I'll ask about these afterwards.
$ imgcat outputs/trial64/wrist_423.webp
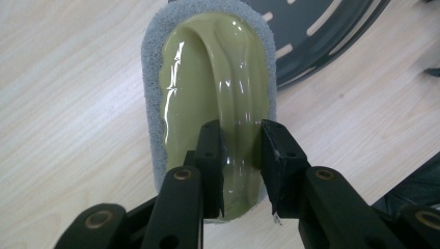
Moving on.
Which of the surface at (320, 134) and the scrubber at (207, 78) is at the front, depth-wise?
The scrubber at (207, 78).
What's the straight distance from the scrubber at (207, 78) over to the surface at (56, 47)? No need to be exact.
Roughly 20cm.
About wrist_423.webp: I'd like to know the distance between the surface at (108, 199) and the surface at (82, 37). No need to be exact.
Roughly 17cm.
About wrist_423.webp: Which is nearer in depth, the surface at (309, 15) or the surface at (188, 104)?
The surface at (188, 104).
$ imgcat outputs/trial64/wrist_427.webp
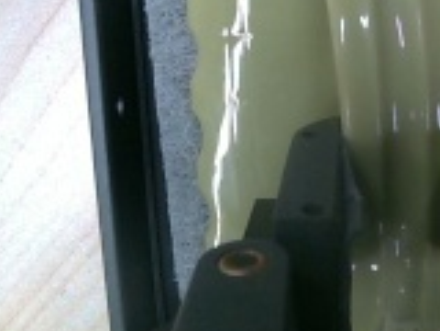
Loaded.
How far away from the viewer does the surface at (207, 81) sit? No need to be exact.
Roughly 11cm.
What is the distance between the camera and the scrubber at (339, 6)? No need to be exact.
Roughly 9cm.
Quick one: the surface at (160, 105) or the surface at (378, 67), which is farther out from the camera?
The surface at (160, 105).
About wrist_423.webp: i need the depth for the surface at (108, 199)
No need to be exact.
Roughly 25cm.
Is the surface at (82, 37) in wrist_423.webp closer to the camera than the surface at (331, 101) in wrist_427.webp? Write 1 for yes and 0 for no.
0
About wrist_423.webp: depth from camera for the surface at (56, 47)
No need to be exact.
Roughly 22cm.
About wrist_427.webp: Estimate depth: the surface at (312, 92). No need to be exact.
Roughly 10cm.
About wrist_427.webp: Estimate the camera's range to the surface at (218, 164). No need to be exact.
Roughly 12cm.
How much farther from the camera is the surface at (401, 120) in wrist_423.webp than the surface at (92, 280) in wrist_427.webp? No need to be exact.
11cm.
